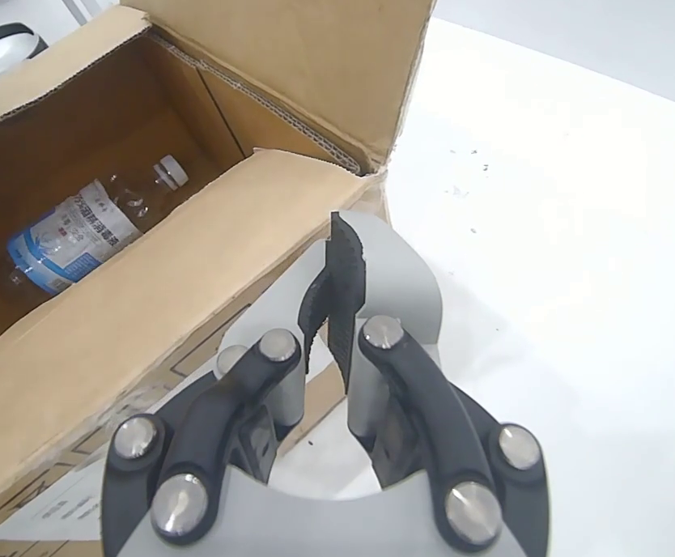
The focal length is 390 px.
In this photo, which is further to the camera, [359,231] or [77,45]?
[77,45]

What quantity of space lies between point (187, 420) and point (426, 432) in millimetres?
43

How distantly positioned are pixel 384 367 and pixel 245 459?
0.032 m

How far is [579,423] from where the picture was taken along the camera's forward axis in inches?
8.81

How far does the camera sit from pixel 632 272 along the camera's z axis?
252mm

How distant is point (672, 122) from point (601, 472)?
0.278 metres

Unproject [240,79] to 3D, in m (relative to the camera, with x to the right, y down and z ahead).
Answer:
(-0.055, -0.109, 0.205)

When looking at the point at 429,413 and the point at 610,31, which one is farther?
the point at 610,31

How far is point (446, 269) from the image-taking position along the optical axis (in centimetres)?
28.7

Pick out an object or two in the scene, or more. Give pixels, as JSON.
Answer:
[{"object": "blue label", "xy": [74, 232]}]

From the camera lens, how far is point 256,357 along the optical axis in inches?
3.32

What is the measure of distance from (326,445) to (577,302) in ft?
0.616

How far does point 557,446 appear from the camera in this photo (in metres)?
0.222

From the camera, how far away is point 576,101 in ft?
1.069

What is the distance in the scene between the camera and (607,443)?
0.216 metres

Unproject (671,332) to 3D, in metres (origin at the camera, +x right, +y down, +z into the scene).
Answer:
(0.204, 0.034, 0.230)

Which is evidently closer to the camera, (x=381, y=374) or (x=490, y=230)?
(x=381, y=374)

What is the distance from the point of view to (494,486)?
0.068 meters
